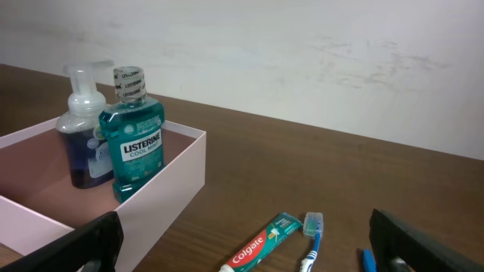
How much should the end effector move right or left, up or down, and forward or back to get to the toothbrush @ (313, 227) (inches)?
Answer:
right 3.6 inches, down 6.3 inches, forward 6.3 inches
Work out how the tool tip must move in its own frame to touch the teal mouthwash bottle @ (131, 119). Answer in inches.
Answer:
left 4.8 inches, down 1.1 inches, forward 7.3 inches
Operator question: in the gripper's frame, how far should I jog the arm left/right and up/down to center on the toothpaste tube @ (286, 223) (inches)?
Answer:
right 2.3 inches, down 6.3 inches
